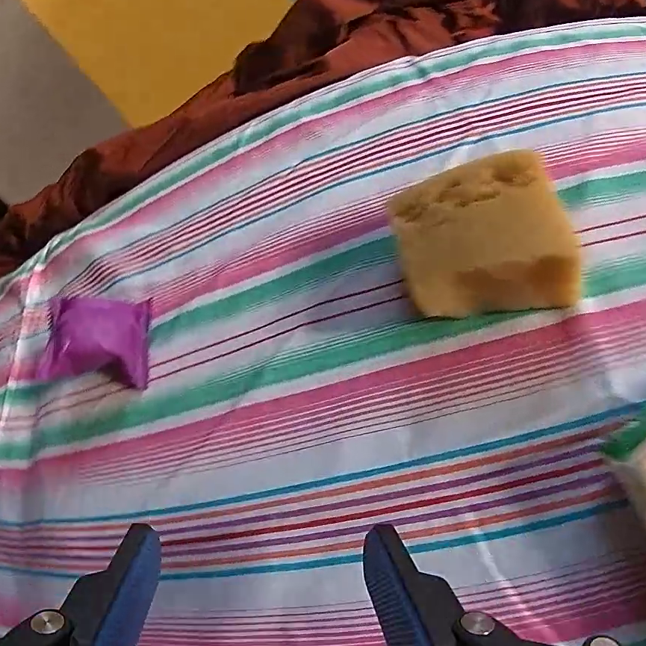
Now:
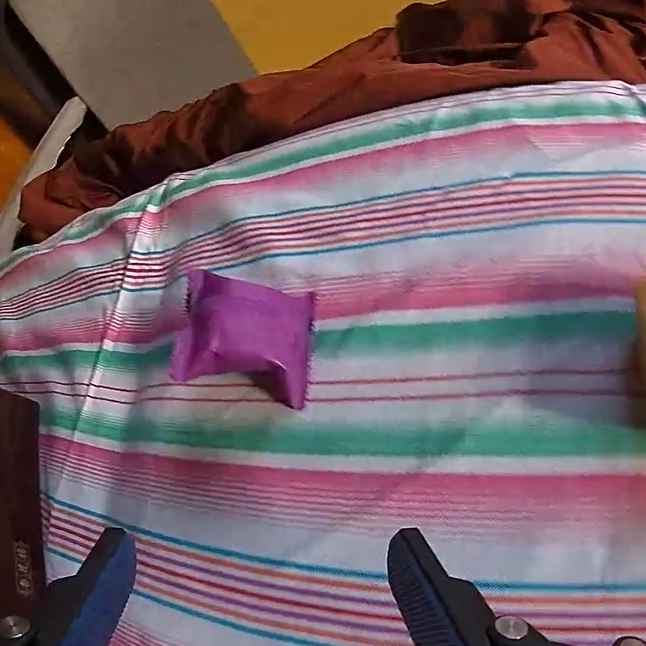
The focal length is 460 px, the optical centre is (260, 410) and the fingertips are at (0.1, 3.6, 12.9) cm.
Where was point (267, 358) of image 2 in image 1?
[108, 350]
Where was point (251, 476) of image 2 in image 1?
[115, 451]
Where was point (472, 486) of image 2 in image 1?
[277, 408]
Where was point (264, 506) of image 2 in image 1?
[126, 472]
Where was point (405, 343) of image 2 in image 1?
[217, 315]
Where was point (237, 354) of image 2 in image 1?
[83, 351]
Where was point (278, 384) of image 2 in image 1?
[124, 372]
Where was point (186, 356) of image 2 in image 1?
[49, 364]
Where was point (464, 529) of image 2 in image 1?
[276, 445]
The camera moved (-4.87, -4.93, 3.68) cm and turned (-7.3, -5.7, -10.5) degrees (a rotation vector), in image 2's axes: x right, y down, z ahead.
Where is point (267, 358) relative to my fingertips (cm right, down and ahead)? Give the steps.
Same point in image 1: (108, 350)
Lens distortion: too large to triangulate
Estimated depth ≈ 18.5 cm
Right of the camera = (x - centre x) × depth / focal length = (267 - 260) × 18.5 / 460 = 0.3 cm
Down from the camera = (y - centre y) × depth / focal length = (358 - 410) × 18.5 / 460 = -2.1 cm
Offset = (right, down, depth) - fingertips = (0.3, -2.1, 18.5) - (0.1, 3.6, 12.9) = (0.2, -5.7, 5.6) cm
Between the fingers? no
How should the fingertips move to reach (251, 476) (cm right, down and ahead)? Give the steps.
Same point in image 1: (115, 451)
Lens distortion: small
Corrected for the turn = (115, 451) rotated by (7.3, 5.7, 10.5) degrees = (164, 370)
Parallax in y = 370 - 476 = -106 px
Pixels from centre = 370 - 410 = -40 px
Depth = (focal length × move down - pixels from centre × move ahead) / parallax = (460 × (-4.93) - (-40) × 3.68) / (-106) = (-2267.8 - (-147.2)) / (-106) = -2120.6 / (-106) = 20.0 cm
Right of the camera = (x - centre x) × depth / focal length = (251 - 260) × 20.0 / 460 = -0.4 cm
Down from the camera = (y - centre y) × depth / focal length = (476 - 410) × 20.0 / 460 = 2.9 cm
Offset = (right, down, depth) - fingertips = (-0.4, 2.9, 20.0) - (0.1, 3.6, 12.9) = (-0.5, -0.7, 7.1) cm
Between the fingers? no
